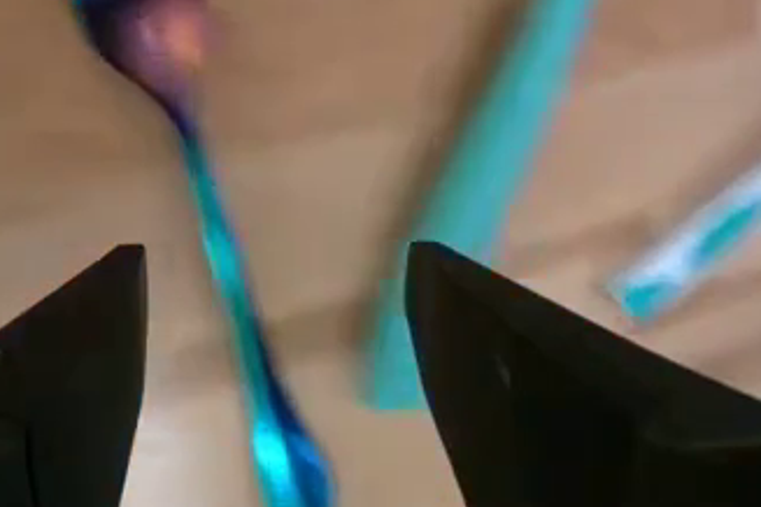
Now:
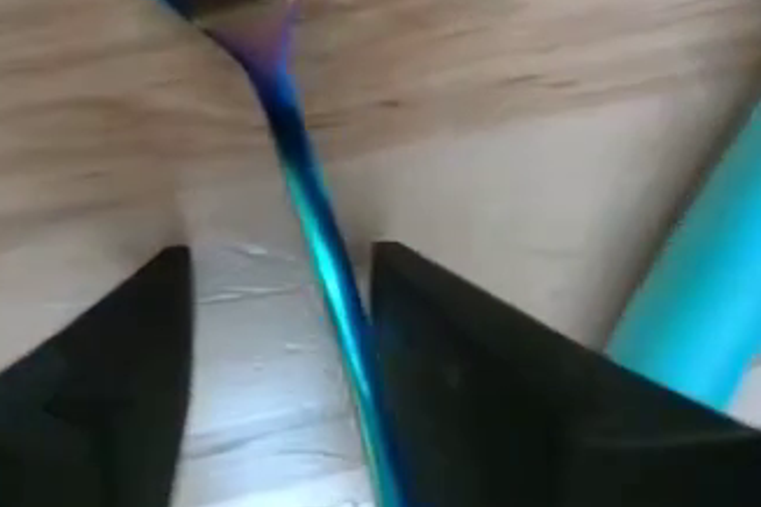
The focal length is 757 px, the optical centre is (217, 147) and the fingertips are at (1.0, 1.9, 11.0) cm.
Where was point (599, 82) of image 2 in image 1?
[369, 110]
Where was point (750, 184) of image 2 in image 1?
[459, 170]
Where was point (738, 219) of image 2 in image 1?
[453, 192]
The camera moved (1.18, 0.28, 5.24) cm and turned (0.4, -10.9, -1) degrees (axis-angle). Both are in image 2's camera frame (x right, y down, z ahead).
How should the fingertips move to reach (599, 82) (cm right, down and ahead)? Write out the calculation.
In image 1: (369, 110)
Lens distortion: small
Corrected for the turn = (369, 110) rotated by (-0.4, 10.9, 1) degrees = (527, 117)
Disparity in x = 527 - 599 = -72 px
Pixels from centre = 527 - 217 = 310 px
Depth = (focal length * move right - pixels from centre * move ahead) / disparity = (757 * 1.18 - 310 * 5.24) / (-72) = (893.26 - 1624.4) / (-72) = -731.14 / (-72) = 10.2 cm
Right of the camera = (x - centre x) * depth / focal length = (599 - 217) * 10.2 / 757 = 5.1 cm
Down from the camera = (y - centre y) * depth / focal length = (82 - 147) * 10.2 / 757 = -0.9 cm
From the fingertips = (right, down, depth) - fingertips = (5.1, -0.9, 10.2) - (1.0, 1.9, 11.0) = (4.1, -2.8, -0.8) cm
Is that point where the fingertips would close? no
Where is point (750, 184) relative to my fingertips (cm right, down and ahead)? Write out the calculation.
In image 1: (459, 170)
Lens distortion: small
Corrected for the turn = (459, 170) rotated by (-0.4, 10.9, 1) degrees = (630, 183)
Disparity in x = 630 - 750 = -120 px
Pixels from centre = 630 - 217 = 413 px
Depth = (focal length * move right - pixels from centre * move ahead) / disparity = (757 * 1.18 - 413 * 5.24) / (-120) = (893.26 - 2164.12) / (-120) = -1270.86 / (-120) = 10.6 cm
Right of the camera = (x - centre x) * depth / focal length = (750 - 217) * 10.6 / 757 = 7.5 cm
Down from the camera = (y - centre y) * depth / focal length = (184 - 147) * 10.6 / 757 = 0.5 cm
From the fingertips = (right, down, depth) - fingertips = (7.5, 0.5, 10.6) - (1.0, 1.9, 11.0) = (6.5, -1.4, -0.4) cm
Is that point where the fingertips would close? no
